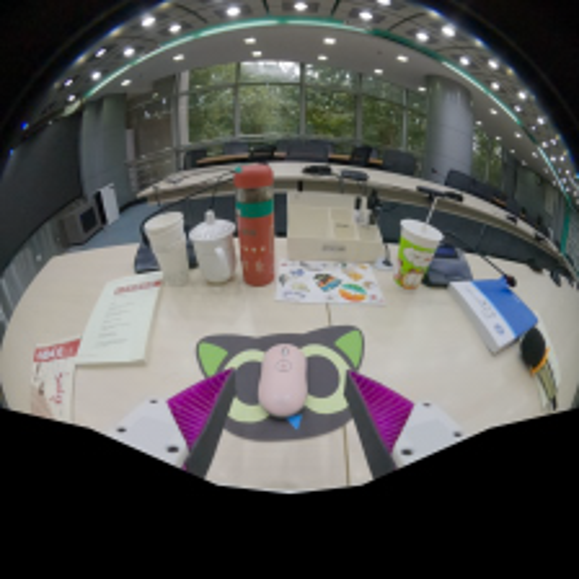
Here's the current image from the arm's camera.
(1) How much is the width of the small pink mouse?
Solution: 54 millimetres
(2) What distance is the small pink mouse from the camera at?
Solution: 231 millimetres
